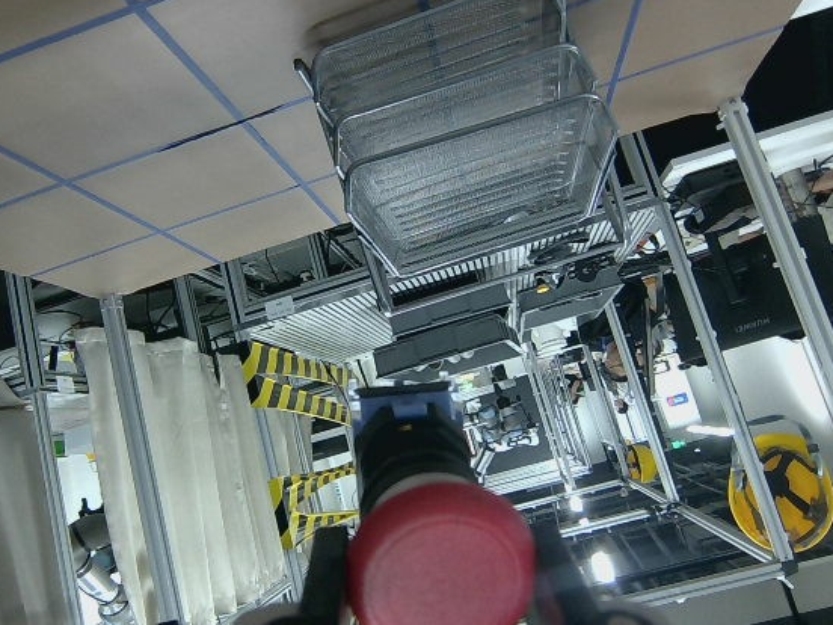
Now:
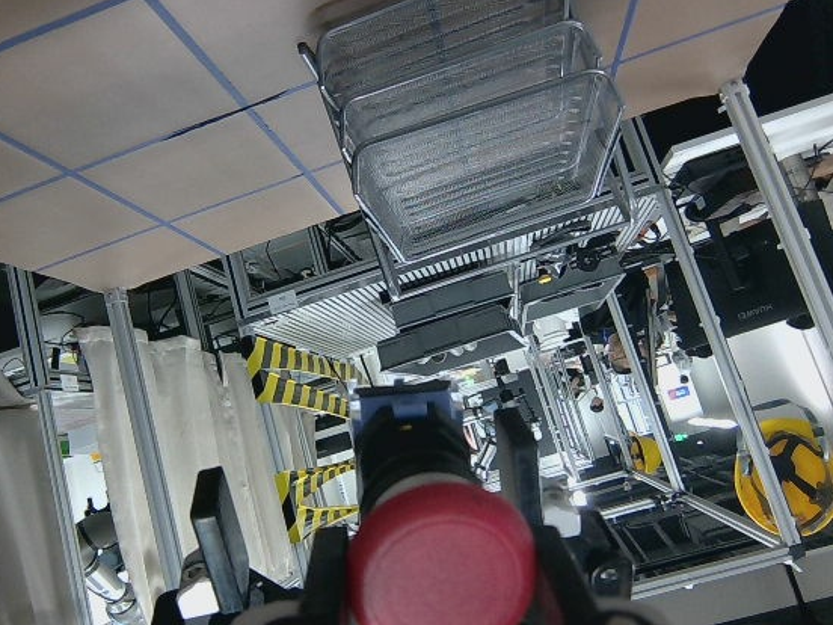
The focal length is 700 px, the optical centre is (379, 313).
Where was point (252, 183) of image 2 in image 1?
[248, 193]
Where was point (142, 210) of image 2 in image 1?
[137, 219]
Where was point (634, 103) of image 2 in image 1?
[633, 120]
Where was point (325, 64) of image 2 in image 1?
[320, 80]
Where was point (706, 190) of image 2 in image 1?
[706, 204]
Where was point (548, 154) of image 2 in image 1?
[544, 173]
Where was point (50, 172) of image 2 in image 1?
[45, 182]
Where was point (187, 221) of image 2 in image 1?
[183, 229]
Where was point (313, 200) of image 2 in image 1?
[309, 210]
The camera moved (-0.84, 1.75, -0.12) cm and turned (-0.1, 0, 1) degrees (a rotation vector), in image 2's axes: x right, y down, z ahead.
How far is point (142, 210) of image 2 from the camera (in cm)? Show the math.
Match in image 1: (137, 219)
Lens distortion: small
Corrected for the turn = (137, 219) rotated by (0.1, 0, -1) degrees = (135, 222)
Parallax in y = 222 − 210 = 12 px
Pixels from centre = 222 − 313 = -91 px
Depth = (focal length × move down − pixels from centre × move ahead) / parallax = (700 × 1.75 − (-91) × (-0.12)) / 12 = (1225 − 10.92) / 12 = 1214.08 / 12 = 101.2 cm
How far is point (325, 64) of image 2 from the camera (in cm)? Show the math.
Match in image 1: (320, 80)
Lens distortion: small
Corrected for the turn = (320, 80) rotated by (0.1, 0, -1) degrees = (316, 80)
Parallax in y = 80 − 64 = 16 px
Pixels from centre = 80 − 313 = -233 px
Depth = (focal length × move down − pixels from centre × move ahead) / parallax = (700 × 1.75 − (-233) × (-0.12)) / 16 = (1225 − 27.96) / 16 = 1197.04 / 16 = 74.8 cm
